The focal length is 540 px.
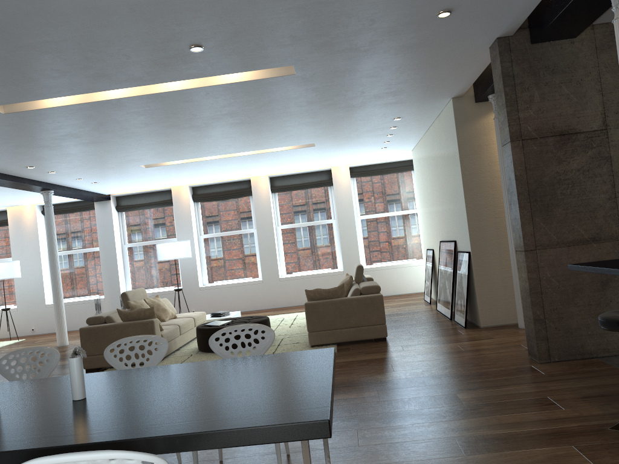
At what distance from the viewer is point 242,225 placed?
12519mm

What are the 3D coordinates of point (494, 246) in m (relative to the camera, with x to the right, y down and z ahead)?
(2.37, 0.19, 6.89)

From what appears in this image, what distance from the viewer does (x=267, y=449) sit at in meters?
3.52

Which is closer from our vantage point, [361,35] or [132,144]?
[361,35]

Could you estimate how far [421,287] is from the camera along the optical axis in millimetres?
11871

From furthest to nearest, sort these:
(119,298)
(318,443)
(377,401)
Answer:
(119,298) → (377,401) → (318,443)

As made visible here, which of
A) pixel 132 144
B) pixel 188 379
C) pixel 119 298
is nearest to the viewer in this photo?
pixel 188 379

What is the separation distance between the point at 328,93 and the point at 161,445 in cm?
495

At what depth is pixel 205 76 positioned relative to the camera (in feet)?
16.6

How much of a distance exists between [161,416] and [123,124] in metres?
5.13

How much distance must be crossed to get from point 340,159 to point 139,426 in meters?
9.48

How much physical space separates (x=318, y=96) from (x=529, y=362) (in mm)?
3591

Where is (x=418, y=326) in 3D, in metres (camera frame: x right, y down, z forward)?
(1.52, 1.33, 7.53)

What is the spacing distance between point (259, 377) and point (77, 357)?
81 cm

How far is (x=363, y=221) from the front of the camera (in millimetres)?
12310

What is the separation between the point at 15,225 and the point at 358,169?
807 centimetres

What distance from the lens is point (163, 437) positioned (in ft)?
5.71

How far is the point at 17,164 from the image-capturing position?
25.8 feet

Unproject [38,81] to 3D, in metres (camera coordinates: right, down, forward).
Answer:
(-2.37, -1.31, 4.69)

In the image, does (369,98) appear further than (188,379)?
Yes

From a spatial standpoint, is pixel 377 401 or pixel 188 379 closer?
pixel 188 379

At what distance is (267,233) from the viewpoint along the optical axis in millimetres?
12104

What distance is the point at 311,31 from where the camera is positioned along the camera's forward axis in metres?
4.28
